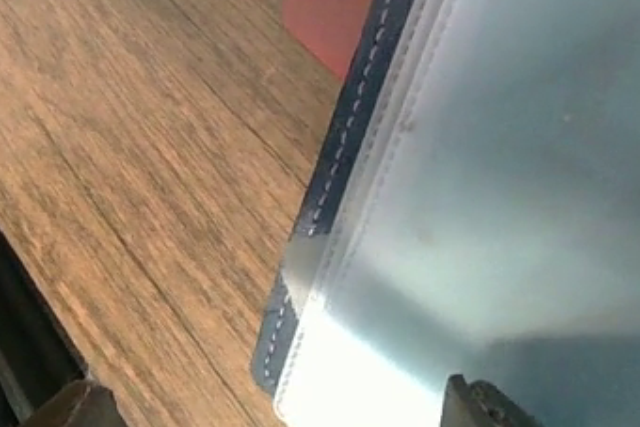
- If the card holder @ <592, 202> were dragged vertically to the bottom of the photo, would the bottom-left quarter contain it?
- No.
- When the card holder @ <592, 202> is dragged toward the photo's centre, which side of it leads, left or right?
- Left.
